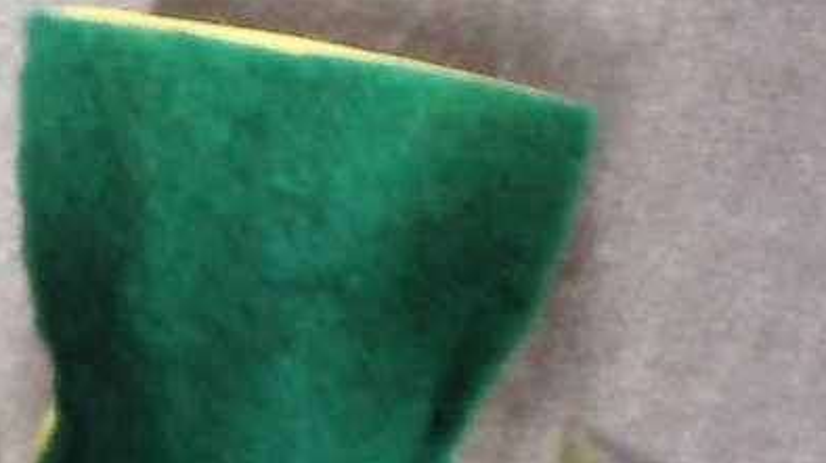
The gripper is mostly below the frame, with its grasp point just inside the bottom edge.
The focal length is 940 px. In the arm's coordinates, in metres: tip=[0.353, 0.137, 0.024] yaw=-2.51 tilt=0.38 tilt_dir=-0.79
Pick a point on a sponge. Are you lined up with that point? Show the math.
Sponge: pixel (284, 392)
Going straight down, the gripper lands at: (277, 443)
Gap right in the picture ≈ 0.001 m
Gap up in the picture ≈ 0.010 m
Picture right, in the arm's axes = (cos(yaw), sin(yaw)) = (cos(-2.51), sin(-2.51)) = (-0.807, -0.590)
Picture up, in the arm's axes = (-sin(yaw), cos(yaw)) = (0.590, -0.807)
Move = gap right · picture right + gap up · picture up = 0.001 · (-0.807, -0.590) + 0.010 · (0.590, -0.807) = (0.005, -0.009) m
New position = tip + move = (0.353, 0.137) + (0.005, -0.009) = (0.358, 0.128) m
Distance to move = √(0.005² + (-0.009)²) = 0.010 m
Lined up (within 0.02 m)? 0.010 < 0.02, so yes
